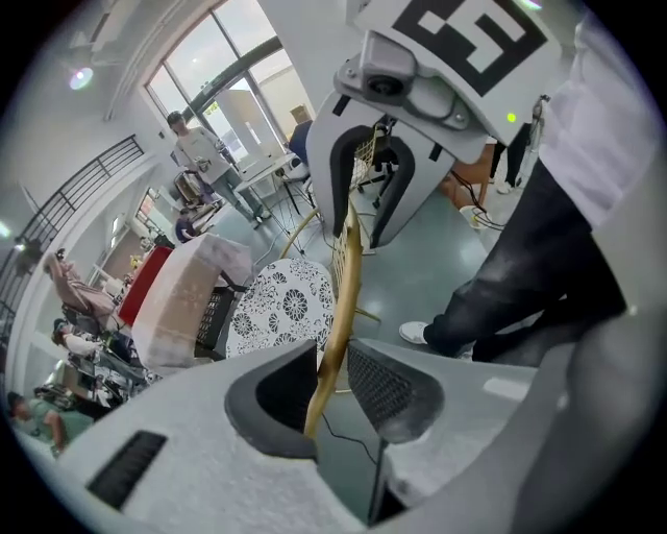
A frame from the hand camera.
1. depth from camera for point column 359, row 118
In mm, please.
Roughly 75 mm from the viewpoint.
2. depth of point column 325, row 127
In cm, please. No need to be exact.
Close to 8 cm.
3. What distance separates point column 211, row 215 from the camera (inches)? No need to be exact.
127 in from the camera.
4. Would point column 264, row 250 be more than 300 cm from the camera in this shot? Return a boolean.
False
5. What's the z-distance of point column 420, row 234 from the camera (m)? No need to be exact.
1.01 m or so.
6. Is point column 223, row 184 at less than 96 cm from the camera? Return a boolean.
False
